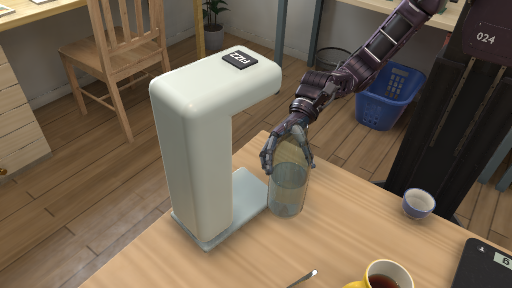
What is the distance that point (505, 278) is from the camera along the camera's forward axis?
0.68 metres

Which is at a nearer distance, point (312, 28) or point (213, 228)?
point (213, 228)

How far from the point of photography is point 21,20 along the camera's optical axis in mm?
1506

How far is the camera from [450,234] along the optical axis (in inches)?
30.59

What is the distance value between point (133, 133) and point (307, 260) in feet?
5.57

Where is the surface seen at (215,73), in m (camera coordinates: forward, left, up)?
(0.560, 0.064, 0.112)

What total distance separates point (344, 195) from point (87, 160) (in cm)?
160.8

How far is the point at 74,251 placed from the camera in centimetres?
155.0

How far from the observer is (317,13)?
8.329 ft

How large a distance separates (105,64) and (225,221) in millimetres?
1366

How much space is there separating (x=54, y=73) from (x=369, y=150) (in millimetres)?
2074

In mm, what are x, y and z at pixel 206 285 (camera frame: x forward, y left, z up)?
(672, 94, -270)

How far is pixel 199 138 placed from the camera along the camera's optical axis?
53.0cm

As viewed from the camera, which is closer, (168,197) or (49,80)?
(168,197)

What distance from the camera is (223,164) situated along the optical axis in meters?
0.61

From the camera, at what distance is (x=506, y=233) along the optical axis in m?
1.70

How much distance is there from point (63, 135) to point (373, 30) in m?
2.12

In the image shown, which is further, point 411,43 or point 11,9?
point 411,43

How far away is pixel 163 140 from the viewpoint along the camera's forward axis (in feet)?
1.97

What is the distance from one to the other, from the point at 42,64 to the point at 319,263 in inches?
88.23

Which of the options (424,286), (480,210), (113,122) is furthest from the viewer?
(113,122)

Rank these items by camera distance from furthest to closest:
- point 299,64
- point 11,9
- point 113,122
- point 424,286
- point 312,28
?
point 299,64 > point 312,28 > point 113,122 > point 11,9 > point 424,286

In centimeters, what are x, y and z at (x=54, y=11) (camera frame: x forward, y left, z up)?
(160.0, 91.4, 60.1)
